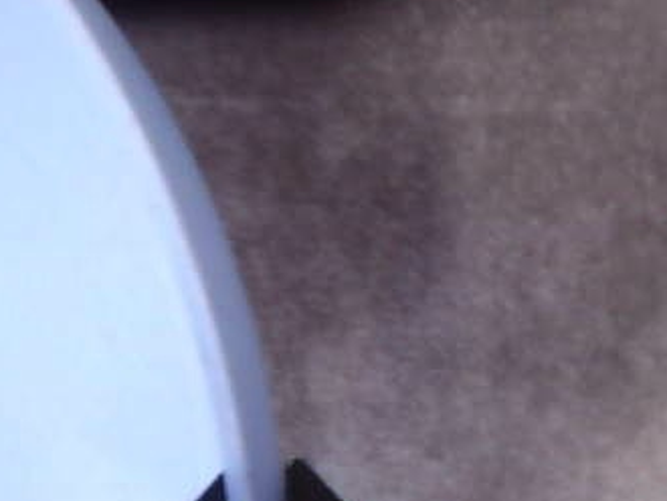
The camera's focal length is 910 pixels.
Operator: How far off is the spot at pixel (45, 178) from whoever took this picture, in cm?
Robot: From the lens, the spot at pixel (45, 178) is about 13.7 centimeters away.
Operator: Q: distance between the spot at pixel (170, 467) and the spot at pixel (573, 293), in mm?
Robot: distance from the spot at pixel (170, 467) to the spot at pixel (573, 293) is roughly 94 millimeters
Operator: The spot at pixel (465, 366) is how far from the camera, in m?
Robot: The z-distance from the camera to the spot at pixel (465, 366) is 0.197 meters.
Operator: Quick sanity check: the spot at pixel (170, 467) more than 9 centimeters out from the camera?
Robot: Yes.
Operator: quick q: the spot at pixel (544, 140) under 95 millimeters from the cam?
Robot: No.
